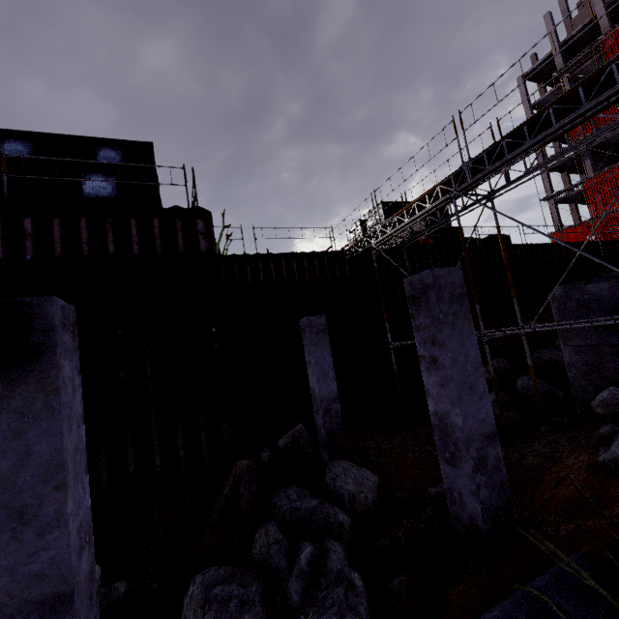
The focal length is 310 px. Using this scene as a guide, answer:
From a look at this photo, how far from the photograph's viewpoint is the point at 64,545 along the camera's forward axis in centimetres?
253

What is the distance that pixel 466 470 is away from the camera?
4.24m

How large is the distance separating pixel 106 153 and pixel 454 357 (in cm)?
1431

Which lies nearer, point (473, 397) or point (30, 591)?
point (30, 591)

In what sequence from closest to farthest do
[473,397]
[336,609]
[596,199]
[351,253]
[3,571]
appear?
[3,571] < [336,609] < [473,397] < [351,253] < [596,199]

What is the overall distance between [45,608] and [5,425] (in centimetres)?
147

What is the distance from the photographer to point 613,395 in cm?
546

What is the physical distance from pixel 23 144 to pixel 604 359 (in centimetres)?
1918

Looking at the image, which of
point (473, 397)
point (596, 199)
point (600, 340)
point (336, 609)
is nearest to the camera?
point (336, 609)

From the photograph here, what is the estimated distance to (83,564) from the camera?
109 inches

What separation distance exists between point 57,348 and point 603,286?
10.4 meters

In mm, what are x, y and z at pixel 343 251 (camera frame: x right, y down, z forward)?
(1575, -2639, 14195)

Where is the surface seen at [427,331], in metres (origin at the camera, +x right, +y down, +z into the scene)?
(1.77, 0.33, 4.65)

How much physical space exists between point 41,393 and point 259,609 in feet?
11.0

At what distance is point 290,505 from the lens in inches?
198

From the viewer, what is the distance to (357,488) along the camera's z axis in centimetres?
601

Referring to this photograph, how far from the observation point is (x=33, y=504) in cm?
250

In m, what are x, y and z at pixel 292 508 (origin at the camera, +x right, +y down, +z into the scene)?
(-0.27, 3.20, 4.98)

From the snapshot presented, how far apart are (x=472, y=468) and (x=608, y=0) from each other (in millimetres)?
53533

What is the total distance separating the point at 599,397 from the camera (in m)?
5.68

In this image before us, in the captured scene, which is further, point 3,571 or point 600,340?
point 600,340

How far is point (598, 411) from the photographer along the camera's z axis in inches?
223

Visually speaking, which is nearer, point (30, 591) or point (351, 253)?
point (30, 591)
